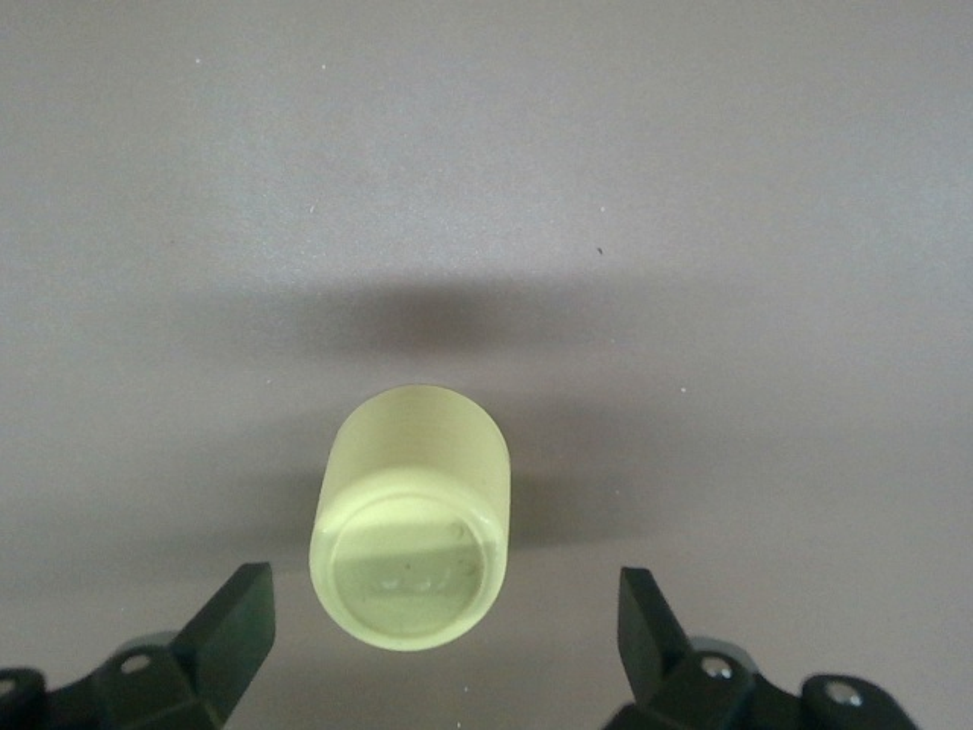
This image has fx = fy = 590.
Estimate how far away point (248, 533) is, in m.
0.247
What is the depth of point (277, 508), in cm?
24.6
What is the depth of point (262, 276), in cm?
23.2
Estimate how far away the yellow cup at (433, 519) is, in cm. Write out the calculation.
Real span ≈ 5.7 cm
Edge pixels: (316, 508), (508, 527)
Apparent span = √((508 - 316)² + (527 - 508)²) = 193 px
Distance = focal length × real span / apparent span = 590 × 5.7 / 193 = 17.4 cm
